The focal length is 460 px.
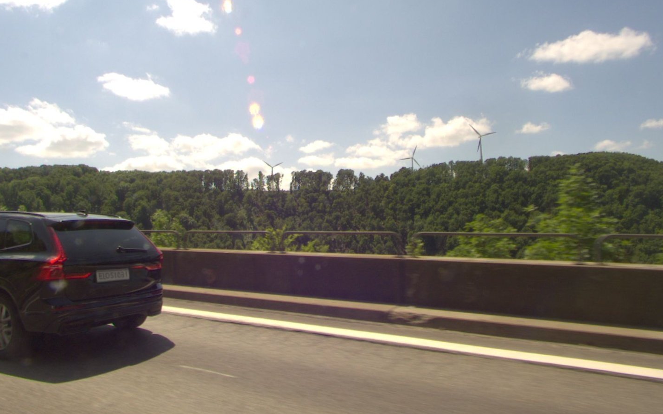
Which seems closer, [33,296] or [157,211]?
[33,296]

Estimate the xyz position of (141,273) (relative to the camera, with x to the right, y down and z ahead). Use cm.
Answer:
(-218, 73, 501)

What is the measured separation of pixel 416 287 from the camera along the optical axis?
7.20 metres

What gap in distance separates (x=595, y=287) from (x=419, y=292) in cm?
228

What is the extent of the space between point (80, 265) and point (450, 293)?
510 cm

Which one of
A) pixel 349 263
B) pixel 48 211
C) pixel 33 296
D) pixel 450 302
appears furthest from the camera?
pixel 349 263

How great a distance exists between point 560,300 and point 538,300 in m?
0.26

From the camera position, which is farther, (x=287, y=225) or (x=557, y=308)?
(x=287, y=225)

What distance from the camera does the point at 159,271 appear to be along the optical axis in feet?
17.2

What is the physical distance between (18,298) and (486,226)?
50.5 ft

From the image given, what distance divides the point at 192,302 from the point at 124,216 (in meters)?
3.17

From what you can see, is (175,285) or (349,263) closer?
(175,285)

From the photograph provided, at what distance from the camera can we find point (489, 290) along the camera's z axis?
22.2ft

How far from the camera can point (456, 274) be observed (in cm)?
699

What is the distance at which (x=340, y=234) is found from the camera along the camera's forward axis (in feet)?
26.4

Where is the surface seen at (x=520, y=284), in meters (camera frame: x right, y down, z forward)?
(2.61, 1.04, 6.62)

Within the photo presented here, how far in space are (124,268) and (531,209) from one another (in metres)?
15.6

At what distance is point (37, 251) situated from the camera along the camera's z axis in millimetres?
4677

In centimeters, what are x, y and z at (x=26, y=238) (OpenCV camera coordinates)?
(-341, 34, 477)

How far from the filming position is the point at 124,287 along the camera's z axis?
4.63 meters

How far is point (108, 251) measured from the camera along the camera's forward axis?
4.70 meters

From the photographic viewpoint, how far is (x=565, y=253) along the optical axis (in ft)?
37.4

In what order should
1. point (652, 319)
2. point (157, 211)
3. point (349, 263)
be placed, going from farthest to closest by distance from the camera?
point (157, 211), point (349, 263), point (652, 319)
